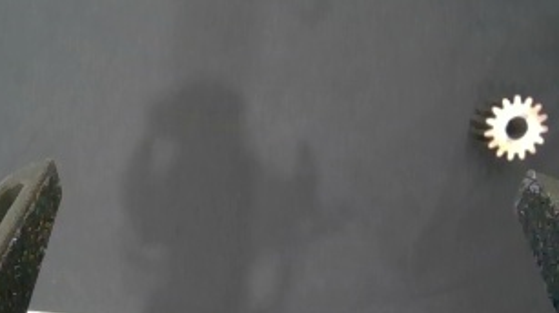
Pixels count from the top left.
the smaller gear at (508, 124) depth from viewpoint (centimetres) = 39.7
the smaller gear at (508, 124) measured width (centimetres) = 4.1
